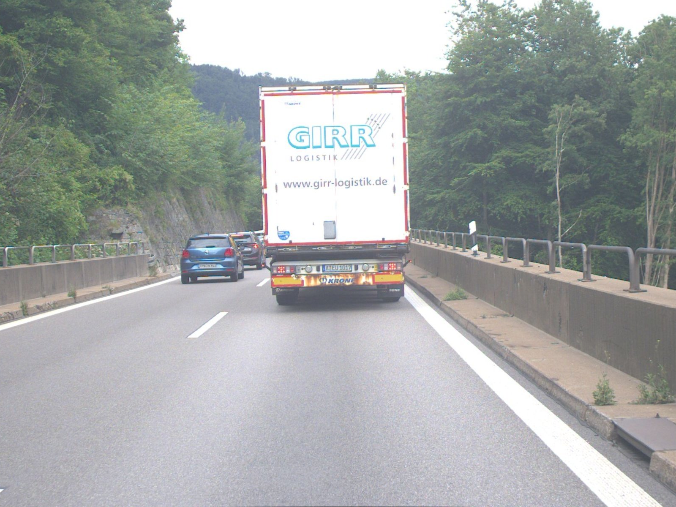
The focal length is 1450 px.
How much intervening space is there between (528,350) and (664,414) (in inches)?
213

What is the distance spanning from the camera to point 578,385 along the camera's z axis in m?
12.3

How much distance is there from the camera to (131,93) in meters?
56.9

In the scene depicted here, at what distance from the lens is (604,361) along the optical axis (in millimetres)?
14240

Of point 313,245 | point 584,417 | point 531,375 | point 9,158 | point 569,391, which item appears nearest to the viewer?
point 584,417

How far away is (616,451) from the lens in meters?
9.72

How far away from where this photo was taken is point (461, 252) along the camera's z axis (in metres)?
32.8

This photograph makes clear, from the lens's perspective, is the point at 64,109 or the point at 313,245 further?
the point at 64,109

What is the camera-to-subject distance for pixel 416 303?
27115 mm

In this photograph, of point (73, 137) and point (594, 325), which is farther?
point (73, 137)

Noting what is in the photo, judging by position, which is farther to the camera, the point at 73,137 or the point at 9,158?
the point at 73,137

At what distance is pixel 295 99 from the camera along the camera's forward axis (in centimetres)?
2436

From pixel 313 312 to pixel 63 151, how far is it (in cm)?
2947

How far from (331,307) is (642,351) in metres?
14.3

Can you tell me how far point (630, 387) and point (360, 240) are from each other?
12.6m

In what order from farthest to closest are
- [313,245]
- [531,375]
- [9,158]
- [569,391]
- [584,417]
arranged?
[9,158] → [313,245] → [531,375] → [569,391] → [584,417]

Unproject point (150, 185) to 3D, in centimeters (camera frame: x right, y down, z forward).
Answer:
(-779, -280, 6002)

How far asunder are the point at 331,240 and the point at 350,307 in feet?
7.06

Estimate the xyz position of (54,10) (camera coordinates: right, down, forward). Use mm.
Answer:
(-10543, -8952, 53789)

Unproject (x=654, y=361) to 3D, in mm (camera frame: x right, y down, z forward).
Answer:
(2634, 896, 12051)

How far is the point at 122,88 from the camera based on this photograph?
5950cm

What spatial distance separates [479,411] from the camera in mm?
11886

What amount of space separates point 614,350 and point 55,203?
3639 centimetres
